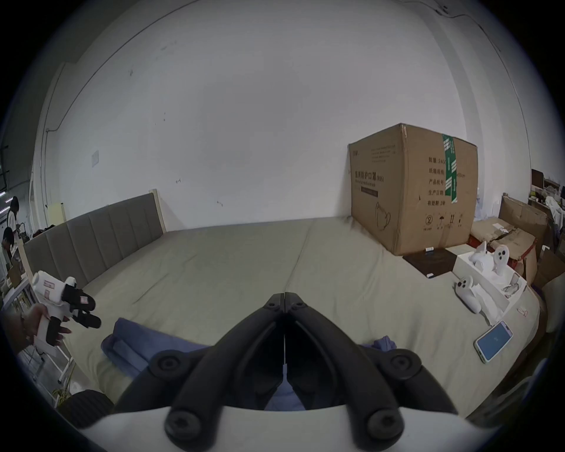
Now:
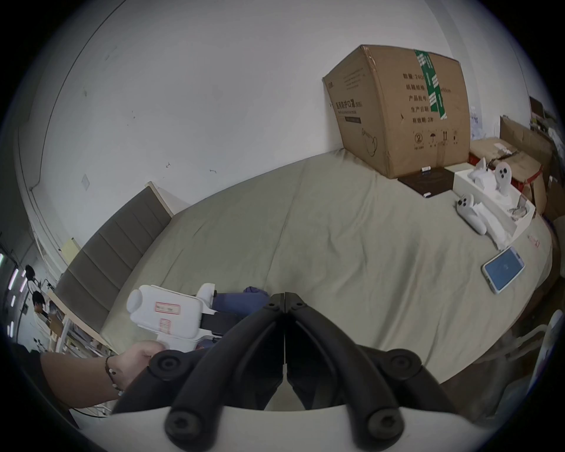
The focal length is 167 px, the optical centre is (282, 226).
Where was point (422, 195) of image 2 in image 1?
[425, 275]
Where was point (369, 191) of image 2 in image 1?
[375, 265]
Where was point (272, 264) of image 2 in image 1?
hidden
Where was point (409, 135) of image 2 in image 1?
[421, 216]
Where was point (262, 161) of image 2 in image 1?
[271, 209]
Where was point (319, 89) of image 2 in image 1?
[342, 154]
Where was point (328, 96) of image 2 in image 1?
[349, 162]
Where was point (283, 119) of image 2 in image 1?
[302, 174]
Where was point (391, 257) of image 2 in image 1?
[394, 333]
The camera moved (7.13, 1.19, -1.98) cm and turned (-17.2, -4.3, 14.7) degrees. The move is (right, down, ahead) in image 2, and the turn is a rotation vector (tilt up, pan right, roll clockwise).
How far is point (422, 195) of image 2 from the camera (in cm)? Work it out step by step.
In image 1: (425, 275)
Lens distortion: too large to triangulate
Depth ≈ 39.1 cm
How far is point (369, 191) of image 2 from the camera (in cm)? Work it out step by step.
In image 1: (375, 265)
Lens distortion: too large to triangulate
Depth ≈ 50.4 cm
